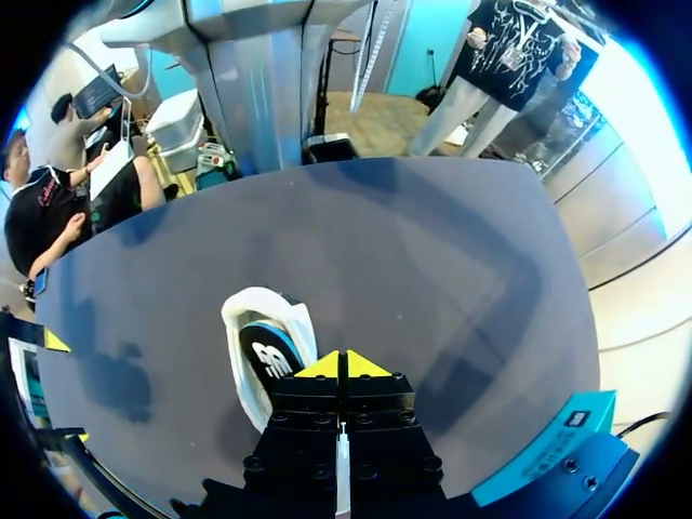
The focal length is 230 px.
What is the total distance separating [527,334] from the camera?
0.306 metres

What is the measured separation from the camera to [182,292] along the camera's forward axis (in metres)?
0.270

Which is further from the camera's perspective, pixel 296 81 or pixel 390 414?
pixel 296 81

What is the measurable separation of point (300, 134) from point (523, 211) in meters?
0.690

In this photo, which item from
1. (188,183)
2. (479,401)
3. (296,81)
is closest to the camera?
(479,401)

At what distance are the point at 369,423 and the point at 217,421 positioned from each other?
277 mm

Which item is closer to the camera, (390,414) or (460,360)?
(390,414)

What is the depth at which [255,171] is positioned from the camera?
0.673m

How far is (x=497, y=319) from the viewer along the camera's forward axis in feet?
1.020

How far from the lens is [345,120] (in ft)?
5.135

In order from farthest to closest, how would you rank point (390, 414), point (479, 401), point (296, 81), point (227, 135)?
point (227, 135)
point (296, 81)
point (479, 401)
point (390, 414)

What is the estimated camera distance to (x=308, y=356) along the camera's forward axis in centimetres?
18.8

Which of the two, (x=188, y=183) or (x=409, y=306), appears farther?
(x=188, y=183)

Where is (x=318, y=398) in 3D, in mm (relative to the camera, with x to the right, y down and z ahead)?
(-9, 49, 73)

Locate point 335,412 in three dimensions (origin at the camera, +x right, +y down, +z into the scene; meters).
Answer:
(-0.003, 0.052, 0.068)

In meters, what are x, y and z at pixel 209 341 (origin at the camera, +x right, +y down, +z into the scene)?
(-0.179, 0.102, 0.253)

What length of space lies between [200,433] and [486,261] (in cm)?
52.5

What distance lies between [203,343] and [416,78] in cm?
259.3

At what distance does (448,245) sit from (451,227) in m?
0.039

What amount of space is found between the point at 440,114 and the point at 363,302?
1.278 m

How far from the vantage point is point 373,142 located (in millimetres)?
1486

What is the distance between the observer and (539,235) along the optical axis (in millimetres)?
400

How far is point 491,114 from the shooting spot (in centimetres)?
86.5
